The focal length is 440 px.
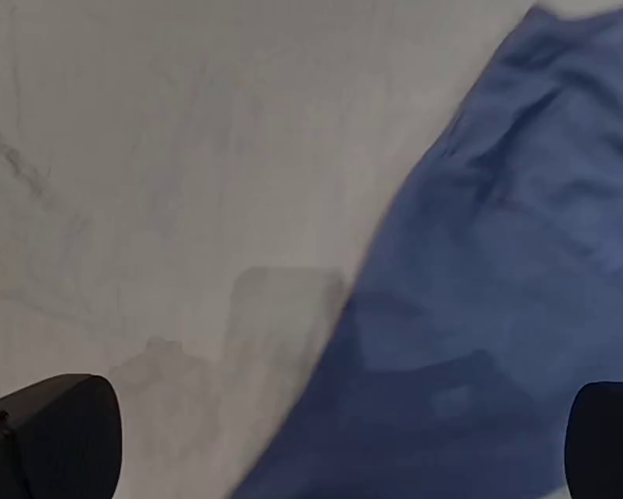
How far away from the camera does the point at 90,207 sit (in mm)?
187

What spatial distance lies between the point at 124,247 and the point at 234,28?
128mm

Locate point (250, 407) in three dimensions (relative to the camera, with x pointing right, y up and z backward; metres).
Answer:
(-0.022, -0.057, -0.154)

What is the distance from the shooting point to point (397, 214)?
0.167 metres

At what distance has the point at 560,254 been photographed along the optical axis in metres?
0.159

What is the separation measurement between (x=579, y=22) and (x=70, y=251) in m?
0.287

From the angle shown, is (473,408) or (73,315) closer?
(473,408)

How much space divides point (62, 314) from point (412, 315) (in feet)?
0.466

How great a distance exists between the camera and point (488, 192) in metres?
0.167

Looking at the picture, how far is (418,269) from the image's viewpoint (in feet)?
0.525

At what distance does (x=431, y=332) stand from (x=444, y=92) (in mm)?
110

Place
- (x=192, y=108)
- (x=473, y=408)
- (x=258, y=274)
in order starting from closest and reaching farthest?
(x=473, y=408) → (x=258, y=274) → (x=192, y=108)

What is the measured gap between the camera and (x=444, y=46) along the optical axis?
198 mm

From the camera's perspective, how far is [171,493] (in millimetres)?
146

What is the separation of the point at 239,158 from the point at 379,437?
124 millimetres

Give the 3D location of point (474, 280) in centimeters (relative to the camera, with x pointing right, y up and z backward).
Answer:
(6.0, -1.3, -15.9)

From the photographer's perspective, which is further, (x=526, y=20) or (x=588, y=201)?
(x=526, y=20)

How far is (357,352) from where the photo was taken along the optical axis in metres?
0.155

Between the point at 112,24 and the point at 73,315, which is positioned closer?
the point at 73,315

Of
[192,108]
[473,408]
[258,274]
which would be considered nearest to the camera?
[473,408]

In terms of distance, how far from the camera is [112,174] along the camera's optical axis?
0.630 ft

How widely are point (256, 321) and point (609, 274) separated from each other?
0.458ft

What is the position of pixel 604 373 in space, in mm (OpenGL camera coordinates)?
(108, -52, -142)
